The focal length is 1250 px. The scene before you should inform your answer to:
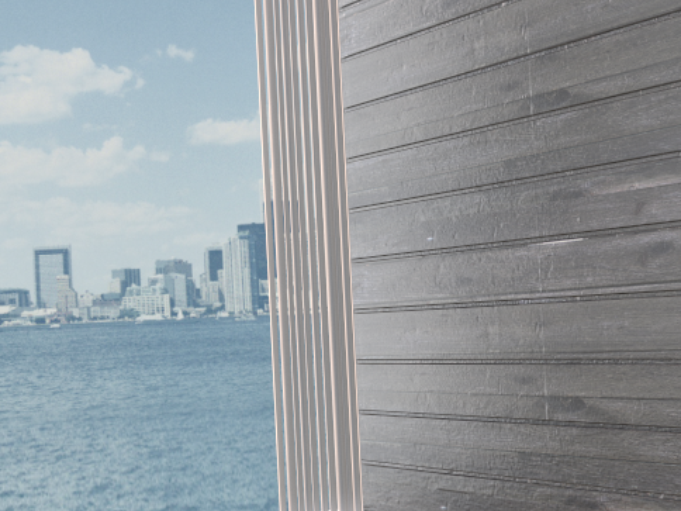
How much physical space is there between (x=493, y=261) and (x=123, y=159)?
30.1m

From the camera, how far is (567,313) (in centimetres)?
258

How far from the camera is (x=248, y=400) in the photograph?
32.1m

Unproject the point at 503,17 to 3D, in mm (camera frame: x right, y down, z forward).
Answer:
(338, -500, 2721)

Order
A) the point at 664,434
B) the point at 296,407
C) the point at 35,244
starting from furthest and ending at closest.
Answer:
1. the point at 35,244
2. the point at 296,407
3. the point at 664,434

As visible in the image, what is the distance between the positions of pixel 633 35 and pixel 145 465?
30.4m

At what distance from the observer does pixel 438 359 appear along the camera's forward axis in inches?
114

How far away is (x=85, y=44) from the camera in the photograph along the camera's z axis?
32.2 m

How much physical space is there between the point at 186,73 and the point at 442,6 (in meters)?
30.1

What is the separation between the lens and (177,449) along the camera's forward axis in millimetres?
31836

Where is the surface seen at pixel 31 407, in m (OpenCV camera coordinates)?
(-7.96, 3.91, 31.49)

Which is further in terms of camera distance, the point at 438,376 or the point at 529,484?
the point at 438,376

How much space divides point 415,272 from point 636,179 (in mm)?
668

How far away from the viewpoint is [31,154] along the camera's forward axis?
3185cm

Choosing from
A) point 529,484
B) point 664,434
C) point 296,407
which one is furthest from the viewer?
point 296,407

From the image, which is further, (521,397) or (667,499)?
(521,397)

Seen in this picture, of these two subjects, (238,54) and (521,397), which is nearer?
(521,397)

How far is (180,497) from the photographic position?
3179 centimetres

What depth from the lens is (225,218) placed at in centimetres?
3232

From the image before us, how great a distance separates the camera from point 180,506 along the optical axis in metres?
31.8

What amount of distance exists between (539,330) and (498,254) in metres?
0.20

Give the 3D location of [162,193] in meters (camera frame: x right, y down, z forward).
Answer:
(-4.61, -1.61, 32.16)

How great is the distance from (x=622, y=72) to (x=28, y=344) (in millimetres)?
30454
